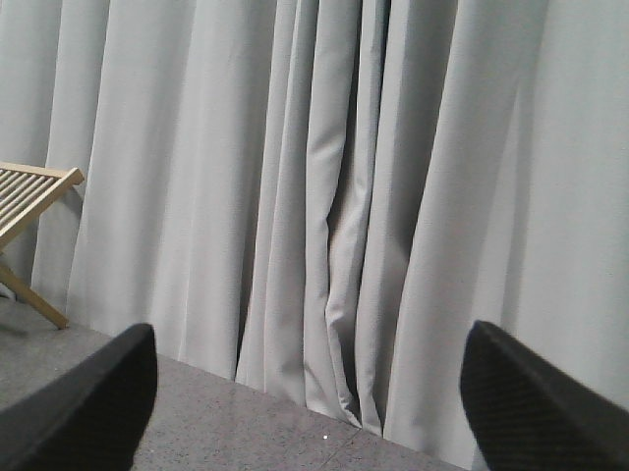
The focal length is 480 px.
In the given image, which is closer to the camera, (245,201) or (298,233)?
(298,233)

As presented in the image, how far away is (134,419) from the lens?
0.332ft

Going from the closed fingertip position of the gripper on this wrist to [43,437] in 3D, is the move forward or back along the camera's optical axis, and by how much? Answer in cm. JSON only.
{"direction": "back", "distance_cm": 4.8}

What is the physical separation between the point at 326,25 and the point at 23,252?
0.724 metres

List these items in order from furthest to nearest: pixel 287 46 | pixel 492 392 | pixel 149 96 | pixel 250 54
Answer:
1. pixel 149 96
2. pixel 250 54
3. pixel 287 46
4. pixel 492 392

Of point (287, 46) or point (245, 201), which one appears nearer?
point (287, 46)

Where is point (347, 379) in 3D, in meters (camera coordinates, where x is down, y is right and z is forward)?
(0.199, 0.038, 0.621)

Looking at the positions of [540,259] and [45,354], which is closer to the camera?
[540,259]

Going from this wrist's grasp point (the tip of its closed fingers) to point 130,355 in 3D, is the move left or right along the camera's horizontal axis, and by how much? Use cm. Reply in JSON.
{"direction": "left", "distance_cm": 3.8}

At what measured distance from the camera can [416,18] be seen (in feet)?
1.843

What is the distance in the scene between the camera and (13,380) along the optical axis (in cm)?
62.6

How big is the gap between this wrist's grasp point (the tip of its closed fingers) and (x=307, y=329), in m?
0.541

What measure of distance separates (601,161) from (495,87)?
0.456 feet

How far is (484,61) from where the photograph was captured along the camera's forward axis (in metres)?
0.549

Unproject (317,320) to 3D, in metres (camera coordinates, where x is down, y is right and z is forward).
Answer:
(0.124, 0.000, 0.626)

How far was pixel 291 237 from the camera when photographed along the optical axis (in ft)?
2.128

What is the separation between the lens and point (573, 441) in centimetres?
7.4

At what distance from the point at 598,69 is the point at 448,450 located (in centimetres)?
46.2

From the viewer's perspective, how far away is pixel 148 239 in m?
0.805

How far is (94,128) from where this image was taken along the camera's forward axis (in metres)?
0.815

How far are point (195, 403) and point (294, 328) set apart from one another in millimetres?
159

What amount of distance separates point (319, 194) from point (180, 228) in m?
0.276

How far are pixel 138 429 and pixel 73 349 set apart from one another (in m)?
0.744

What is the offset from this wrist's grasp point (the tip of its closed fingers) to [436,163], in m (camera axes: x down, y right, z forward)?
(-0.103, 0.137, 0.440)

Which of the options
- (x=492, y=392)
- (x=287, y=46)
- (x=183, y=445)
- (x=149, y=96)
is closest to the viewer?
(x=492, y=392)

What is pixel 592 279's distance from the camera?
1.668 ft

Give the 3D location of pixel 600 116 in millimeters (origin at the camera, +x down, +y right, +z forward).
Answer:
(-115, 299, 512)
